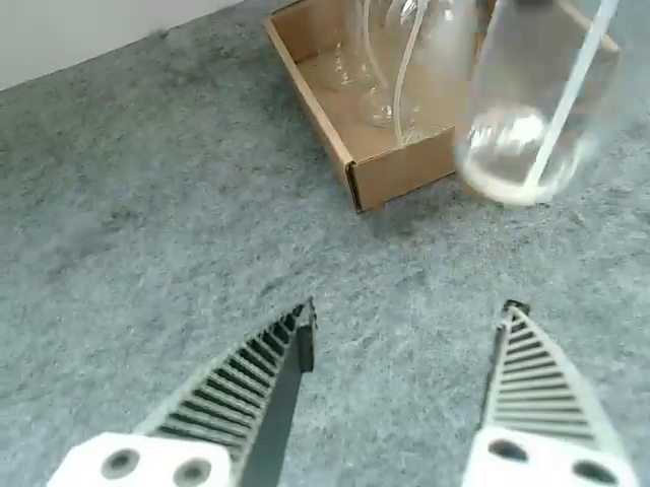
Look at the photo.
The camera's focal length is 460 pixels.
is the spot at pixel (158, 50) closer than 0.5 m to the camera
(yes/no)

yes

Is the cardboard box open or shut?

The cardboard box is open at the top.

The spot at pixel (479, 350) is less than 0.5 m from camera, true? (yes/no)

yes

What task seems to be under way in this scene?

Clear bottles with thin tubes seem to be being moved into or out of a cardboard box.

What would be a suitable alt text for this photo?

A two-fingered gripper over a grey felt-like surface, with clear bottles in and beside a shallow cardboard box.

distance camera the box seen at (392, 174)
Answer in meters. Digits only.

0.239

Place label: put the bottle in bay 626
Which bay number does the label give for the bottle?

The label says the bottle goes in bay 626.

